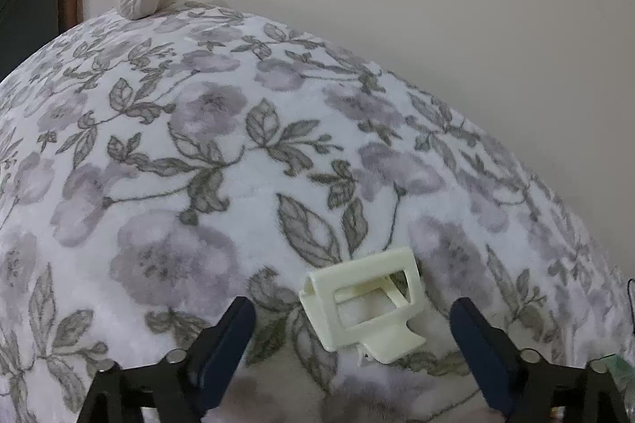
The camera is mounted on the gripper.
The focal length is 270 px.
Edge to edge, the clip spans 2.2 inches.
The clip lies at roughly 5.4 inches from the camera.
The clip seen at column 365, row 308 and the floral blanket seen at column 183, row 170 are 5.3 inches apart.
